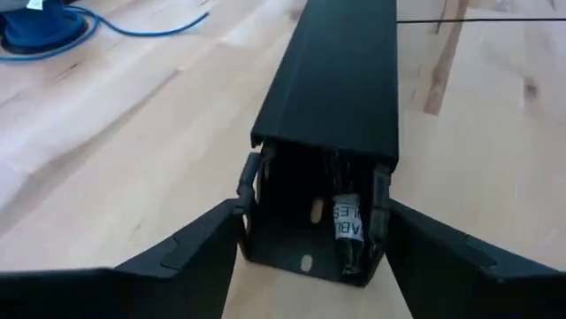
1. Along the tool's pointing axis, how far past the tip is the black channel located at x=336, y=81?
0.9 inches
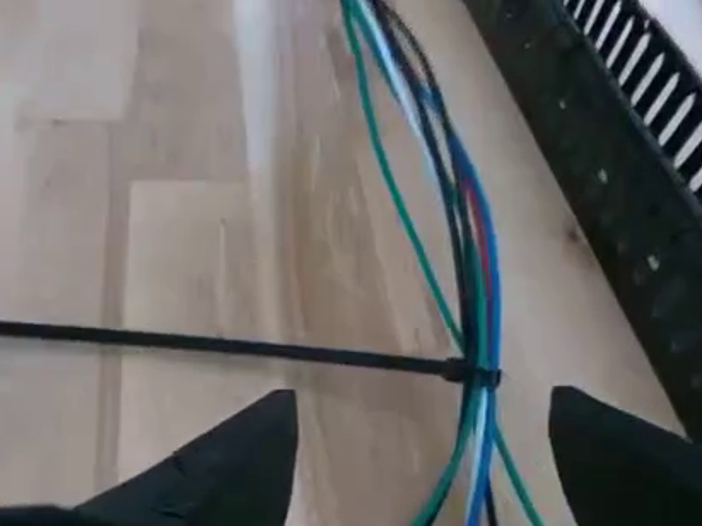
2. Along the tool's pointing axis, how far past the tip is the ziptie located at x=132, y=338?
2.4 inches
